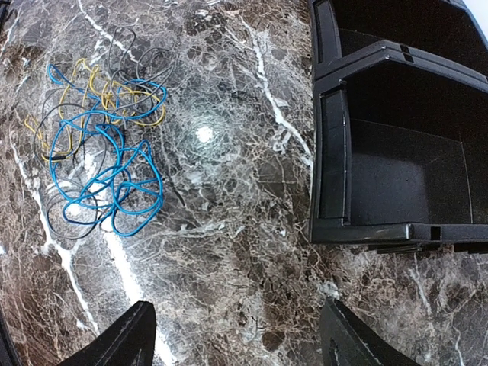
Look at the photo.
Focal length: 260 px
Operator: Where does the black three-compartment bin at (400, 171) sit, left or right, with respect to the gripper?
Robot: right
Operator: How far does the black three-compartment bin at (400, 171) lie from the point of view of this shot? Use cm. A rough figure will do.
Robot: 19
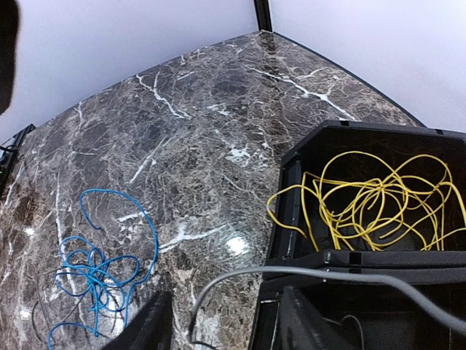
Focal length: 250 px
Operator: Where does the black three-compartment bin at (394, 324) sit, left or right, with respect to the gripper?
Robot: right
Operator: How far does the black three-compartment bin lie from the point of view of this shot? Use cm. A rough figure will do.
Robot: 14
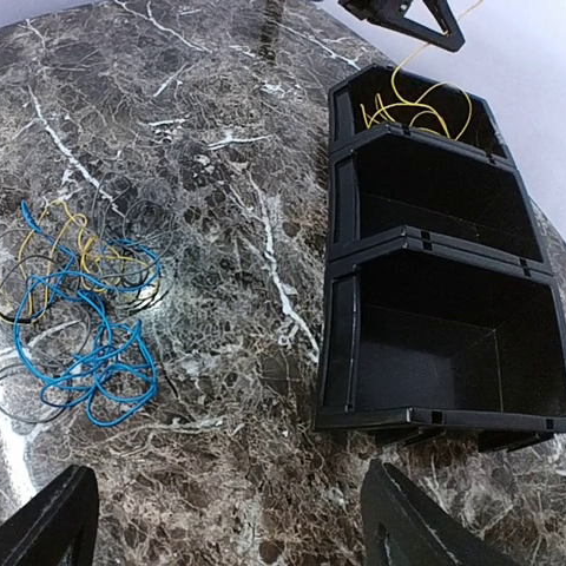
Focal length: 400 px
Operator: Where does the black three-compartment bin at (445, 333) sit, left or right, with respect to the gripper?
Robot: right
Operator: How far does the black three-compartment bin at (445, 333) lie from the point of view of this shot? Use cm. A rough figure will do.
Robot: 30
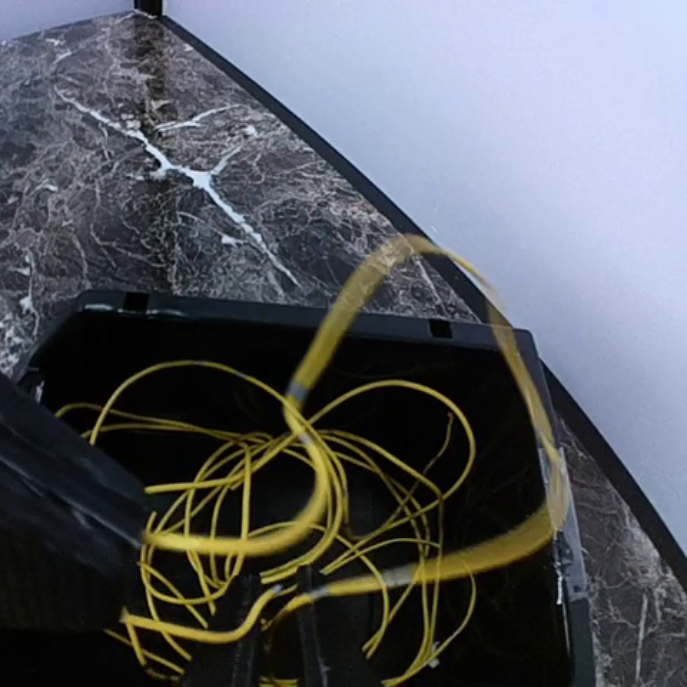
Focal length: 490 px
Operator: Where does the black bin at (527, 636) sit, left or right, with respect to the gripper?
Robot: right
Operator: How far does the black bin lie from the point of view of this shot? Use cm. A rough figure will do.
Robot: 11
